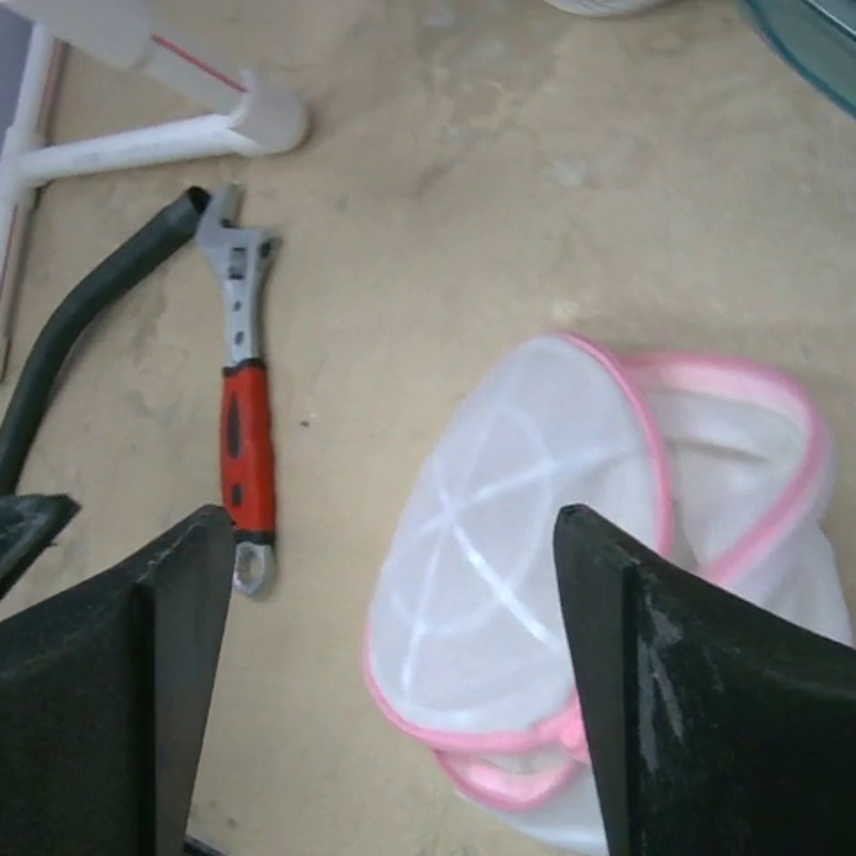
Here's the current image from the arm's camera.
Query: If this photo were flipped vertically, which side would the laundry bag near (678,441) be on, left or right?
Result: right
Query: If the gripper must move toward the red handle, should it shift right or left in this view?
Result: left
